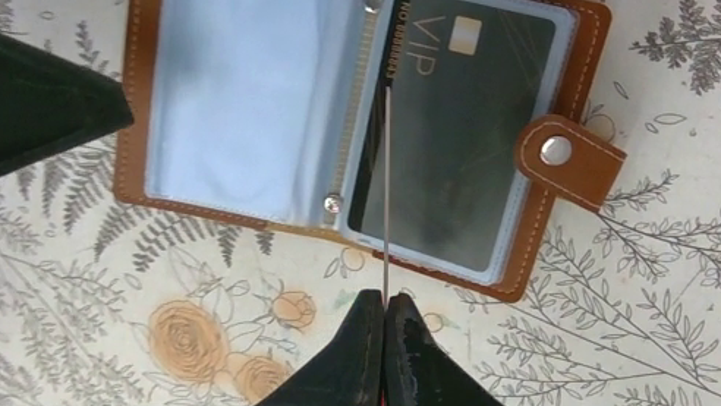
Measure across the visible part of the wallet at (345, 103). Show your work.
True size ≈ 16.6 cm
Endpoints: (126, 52), (619, 167)
Size in the image = sqrt((619 - 126)^2 + (167 - 52)^2) = 506 px
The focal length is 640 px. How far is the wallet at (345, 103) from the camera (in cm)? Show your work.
Distance = focal length * true size / size in the image = 640 * 16.6 / 506 = 21.0 cm
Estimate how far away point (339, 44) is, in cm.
21.4
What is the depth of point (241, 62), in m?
0.21
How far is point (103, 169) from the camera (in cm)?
26.9
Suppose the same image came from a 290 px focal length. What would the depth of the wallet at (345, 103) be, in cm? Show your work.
Distance = focal length * true size / size in the image = 290 * 16.6 / 506 = 9.5 cm
